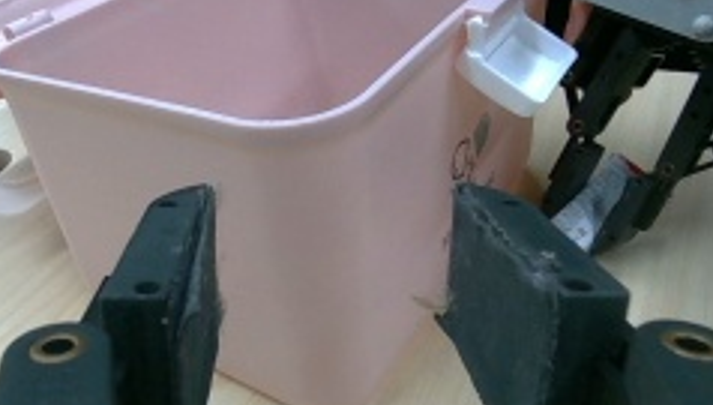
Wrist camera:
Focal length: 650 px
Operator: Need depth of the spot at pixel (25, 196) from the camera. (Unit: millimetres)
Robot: About 330 millimetres
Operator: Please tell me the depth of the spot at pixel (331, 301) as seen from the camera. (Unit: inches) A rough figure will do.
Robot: About 8 inches
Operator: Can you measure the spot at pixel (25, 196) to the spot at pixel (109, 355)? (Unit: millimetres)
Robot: About 304 millimetres
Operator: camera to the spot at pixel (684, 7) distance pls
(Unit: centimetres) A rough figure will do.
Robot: About 23 centimetres
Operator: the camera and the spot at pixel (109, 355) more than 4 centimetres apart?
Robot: Yes
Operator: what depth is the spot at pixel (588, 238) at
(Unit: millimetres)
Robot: About 292 millimetres
